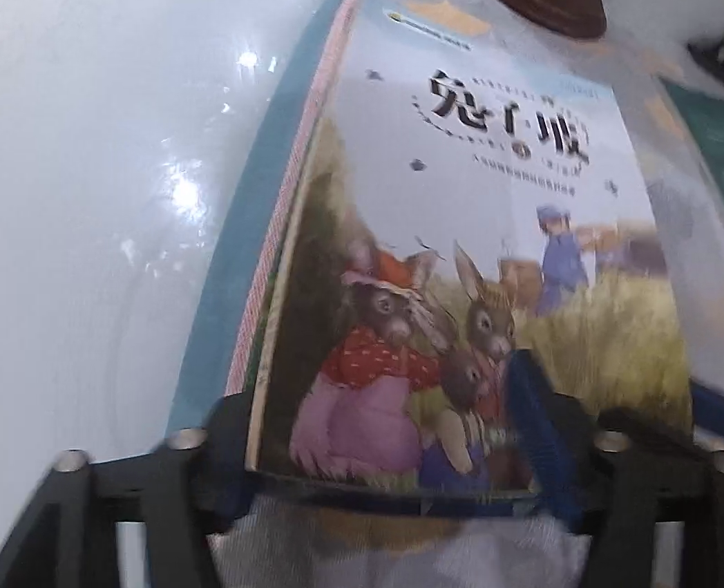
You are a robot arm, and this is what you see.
Measured from the camera, the surface at (481, 385) is 0.12 metres away.
The surface at (394, 21) appears at a camera distance of 0.19 metres.
From the camera's viewpoint, the closer of the surface at (151, 140) and the surface at (524, 23) is the surface at (151, 140).
